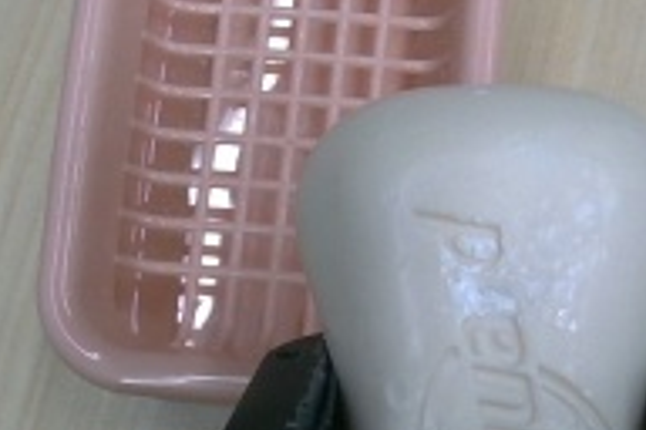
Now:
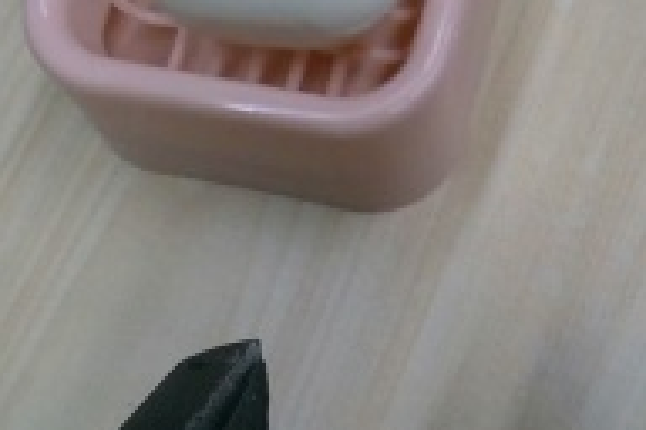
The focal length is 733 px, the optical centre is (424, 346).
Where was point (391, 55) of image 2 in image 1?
hidden
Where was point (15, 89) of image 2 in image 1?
[19, 329]
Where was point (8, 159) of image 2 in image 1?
[28, 405]
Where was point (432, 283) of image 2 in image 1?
out of view
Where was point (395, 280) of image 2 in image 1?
out of view
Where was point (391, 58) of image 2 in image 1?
hidden
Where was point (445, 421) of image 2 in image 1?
out of view
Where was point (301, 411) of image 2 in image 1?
out of view
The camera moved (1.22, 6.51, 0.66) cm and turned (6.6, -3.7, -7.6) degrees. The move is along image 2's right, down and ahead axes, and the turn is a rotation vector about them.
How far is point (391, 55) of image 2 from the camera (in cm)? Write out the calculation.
In image 1: hidden, so can't triangulate
Depth ≈ 14.6 cm
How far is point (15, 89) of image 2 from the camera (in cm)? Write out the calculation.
In image 1: (19, 329)
Lens distortion: small
Without the rotation = (19, 329) rotated by (-6.6, 3.7, 7.6) degrees = (79, 364)
Parallax in y = 364 − 89 = 275 px
Pixels from centre = 364 − 346 = 18 px
Depth = (focal length × move down − pixels from centre × move ahead) / parallax = (733 × 6.51 − 18 × 0.66) / 275 = (4771.83 − 11.88) / 275 = 4759.95 / 275 = 17.3 cm
